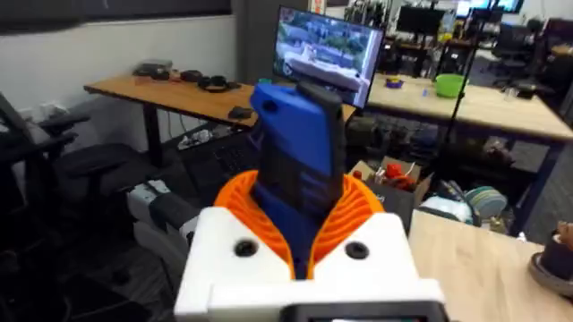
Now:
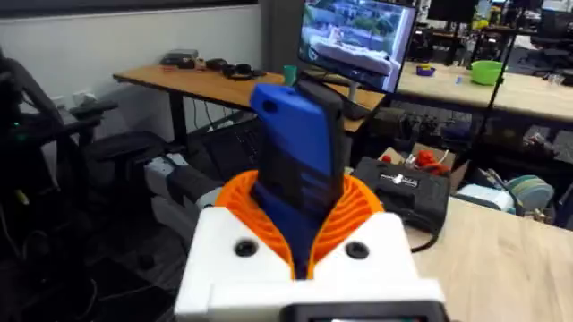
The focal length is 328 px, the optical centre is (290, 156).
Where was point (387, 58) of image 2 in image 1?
[357, 76]
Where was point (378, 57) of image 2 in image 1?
[349, 74]
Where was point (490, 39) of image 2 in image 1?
[452, 55]
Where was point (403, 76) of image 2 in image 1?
[373, 89]
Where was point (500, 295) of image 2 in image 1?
[456, 301]
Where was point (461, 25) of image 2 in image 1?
[427, 37]
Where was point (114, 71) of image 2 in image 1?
[85, 82]
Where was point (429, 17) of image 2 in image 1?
[397, 29]
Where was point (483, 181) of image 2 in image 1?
[445, 193]
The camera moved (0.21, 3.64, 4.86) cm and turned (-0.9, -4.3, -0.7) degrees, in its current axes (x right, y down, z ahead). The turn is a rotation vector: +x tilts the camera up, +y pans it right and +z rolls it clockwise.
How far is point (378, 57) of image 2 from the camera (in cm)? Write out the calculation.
Match in image 1: (349, 74)
Lens distortion: small
Without the rotation = (349, 74) rotated by (0.9, 4.3, 0.7) degrees = (376, 68)
Disparity in y = 68 - 57 = 11 px
Pixels from centre = 68 - 156 = -88 px
Depth = (focal length × move down - pixels from centre × move ahead) / disparity = (328 × 3.64 - (-88) × 4.86) / 11 = (1193.92 - (-427.68)) / 11 = 1621.6 / 11 = 147.4 cm
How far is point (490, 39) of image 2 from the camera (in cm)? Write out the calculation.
Match in image 1: (452, 55)
Lens distortion: small
Without the rotation = (452, 55) rotated by (0.9, 4.3, 0.7) degrees = (486, 47)
Disparity in y = 47 - 39 = 8 px, too small to triangulate
Estimated depth ≈ 263.8 cm
